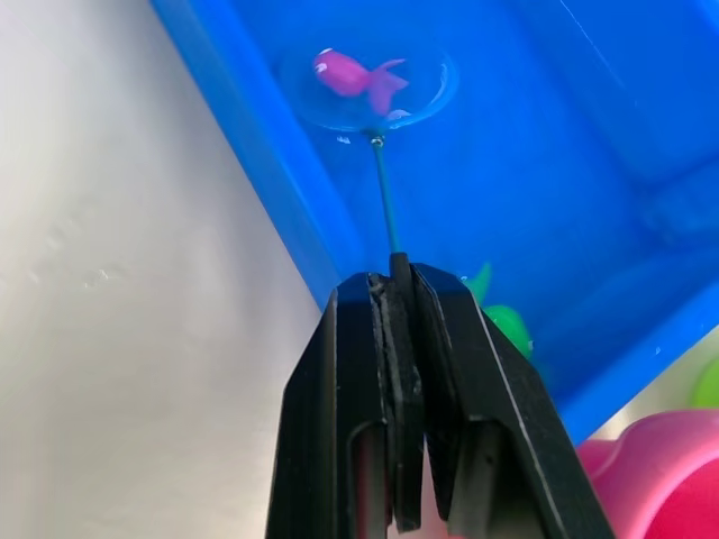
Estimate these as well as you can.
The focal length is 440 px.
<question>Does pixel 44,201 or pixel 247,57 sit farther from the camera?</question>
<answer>pixel 44,201</answer>
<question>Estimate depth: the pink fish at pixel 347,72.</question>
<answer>17 cm</answer>
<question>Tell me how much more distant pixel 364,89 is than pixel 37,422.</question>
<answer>3 cm</answer>
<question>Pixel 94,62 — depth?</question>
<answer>19 cm</answer>
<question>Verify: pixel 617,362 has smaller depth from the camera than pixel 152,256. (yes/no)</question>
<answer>yes</answer>
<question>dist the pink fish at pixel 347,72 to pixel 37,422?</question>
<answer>17 cm</answer>
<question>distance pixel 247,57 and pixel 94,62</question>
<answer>11 cm</answer>
